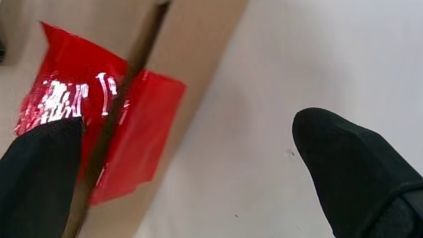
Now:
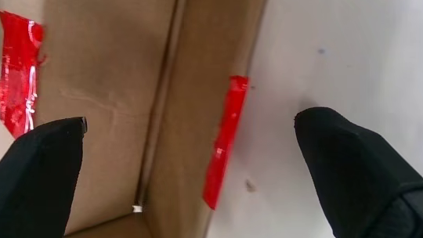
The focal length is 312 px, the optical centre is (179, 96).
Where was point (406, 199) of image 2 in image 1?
on the gripper
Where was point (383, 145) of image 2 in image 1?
on the gripper
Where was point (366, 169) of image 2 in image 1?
on the gripper
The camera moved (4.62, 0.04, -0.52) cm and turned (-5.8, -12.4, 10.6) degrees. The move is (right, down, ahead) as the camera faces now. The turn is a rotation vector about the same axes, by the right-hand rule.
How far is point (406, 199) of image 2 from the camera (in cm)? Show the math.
Same point in image 1: it moves with the camera, so can't triangulate
Depth: about 5.8 cm
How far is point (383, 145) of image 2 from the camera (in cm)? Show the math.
Same point in image 1: it moves with the camera, so can't triangulate
Depth: about 7.1 cm
